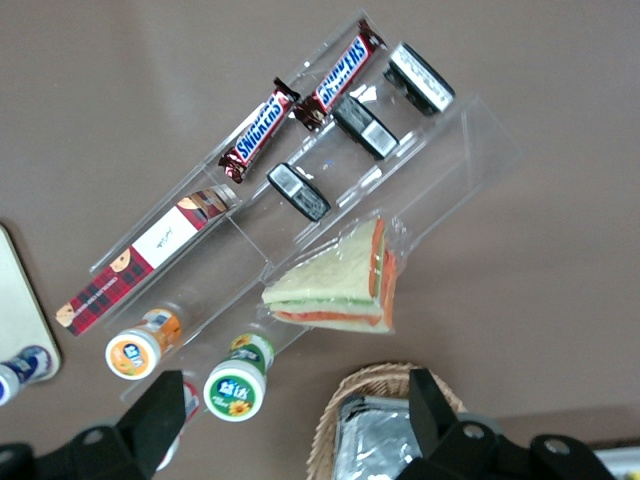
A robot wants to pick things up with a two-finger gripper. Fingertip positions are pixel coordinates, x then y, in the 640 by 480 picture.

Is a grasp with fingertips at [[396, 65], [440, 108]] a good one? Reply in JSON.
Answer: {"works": false, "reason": "too_narrow"}

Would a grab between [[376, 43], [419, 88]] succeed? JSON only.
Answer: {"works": false, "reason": "finger_hits_object"}

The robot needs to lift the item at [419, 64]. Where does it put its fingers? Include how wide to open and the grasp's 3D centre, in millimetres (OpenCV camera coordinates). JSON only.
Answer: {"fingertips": [[401, 105], [436, 66]], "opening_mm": 53, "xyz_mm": [100, -164, 407]}

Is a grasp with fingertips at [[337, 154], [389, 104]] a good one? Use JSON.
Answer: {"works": true}

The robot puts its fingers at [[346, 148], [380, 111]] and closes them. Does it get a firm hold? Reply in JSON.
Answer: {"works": true}

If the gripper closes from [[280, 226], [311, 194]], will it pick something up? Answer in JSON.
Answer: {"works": false, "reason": "finger_hits_object"}

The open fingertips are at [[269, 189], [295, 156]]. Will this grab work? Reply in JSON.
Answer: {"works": true}

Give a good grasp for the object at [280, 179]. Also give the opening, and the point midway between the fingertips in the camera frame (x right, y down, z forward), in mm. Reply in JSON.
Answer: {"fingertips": [[286, 207], [316, 173]], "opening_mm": 51, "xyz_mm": [-26, -56, 431]}

